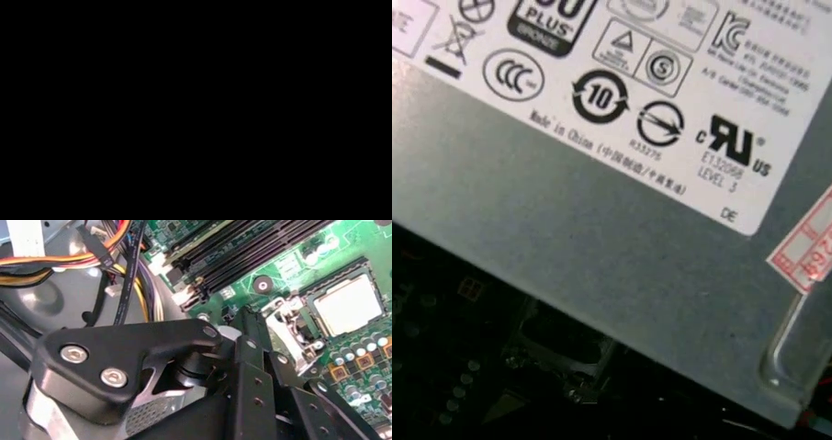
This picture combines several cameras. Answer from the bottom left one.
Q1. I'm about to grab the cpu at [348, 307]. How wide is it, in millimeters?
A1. 34

